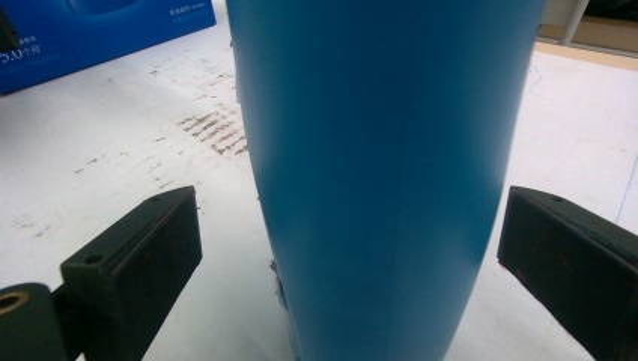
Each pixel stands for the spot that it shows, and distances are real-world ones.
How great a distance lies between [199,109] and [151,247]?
0.868 feet

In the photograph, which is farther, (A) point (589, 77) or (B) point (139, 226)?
(A) point (589, 77)

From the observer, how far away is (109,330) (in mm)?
60

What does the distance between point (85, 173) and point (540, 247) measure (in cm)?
29.7

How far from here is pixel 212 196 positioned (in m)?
0.225

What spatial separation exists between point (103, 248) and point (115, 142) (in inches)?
10.34

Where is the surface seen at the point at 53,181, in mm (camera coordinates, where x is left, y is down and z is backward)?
(206, 1, -252)

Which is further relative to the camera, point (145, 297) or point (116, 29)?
point (116, 29)

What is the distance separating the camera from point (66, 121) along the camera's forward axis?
12.35 inches

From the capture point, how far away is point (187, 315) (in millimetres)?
166

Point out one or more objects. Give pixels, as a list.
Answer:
- bottle (384, 166)

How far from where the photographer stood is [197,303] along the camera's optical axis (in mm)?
169

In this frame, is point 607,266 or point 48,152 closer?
point 607,266

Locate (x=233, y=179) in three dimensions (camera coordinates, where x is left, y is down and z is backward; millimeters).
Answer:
(61, 0, -236)

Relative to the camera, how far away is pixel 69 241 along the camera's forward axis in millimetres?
206

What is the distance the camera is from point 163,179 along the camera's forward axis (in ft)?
0.795

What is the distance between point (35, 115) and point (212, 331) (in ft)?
1.052

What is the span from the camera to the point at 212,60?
0.381 metres
